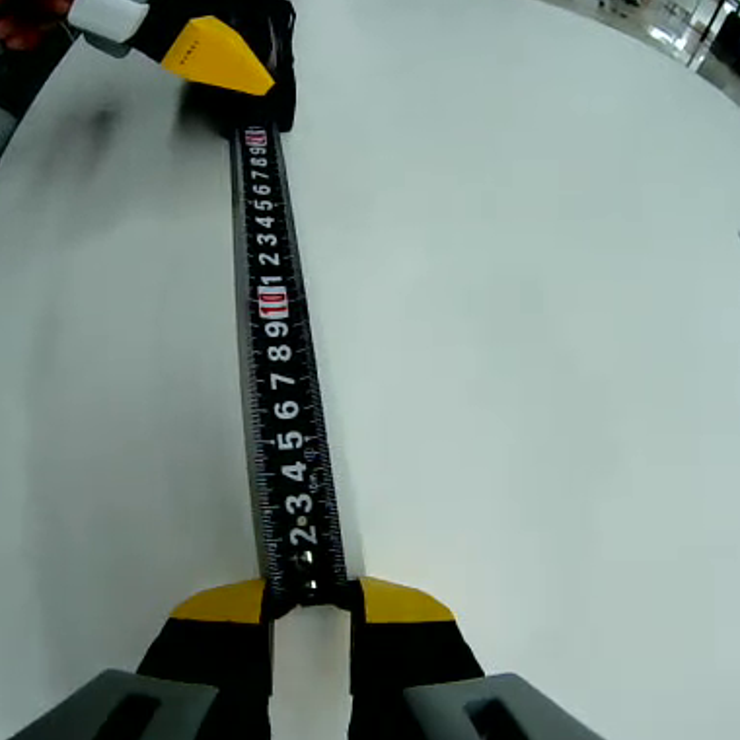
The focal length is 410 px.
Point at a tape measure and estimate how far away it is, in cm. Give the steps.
Position in the image: (291, 454)
Opposite edges: (247, 373), (314, 363)
Apparent size = √((314 - 247)² + (373 - 363)²) = 68 px
Actual size ≈ 2.1 cm
Distance from the camera = focal length · actual size / apparent size = 410 · 2.1 / 68 = 12.7 cm
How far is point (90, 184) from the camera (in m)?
0.182
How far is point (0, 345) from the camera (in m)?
0.155
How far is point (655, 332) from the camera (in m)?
0.147
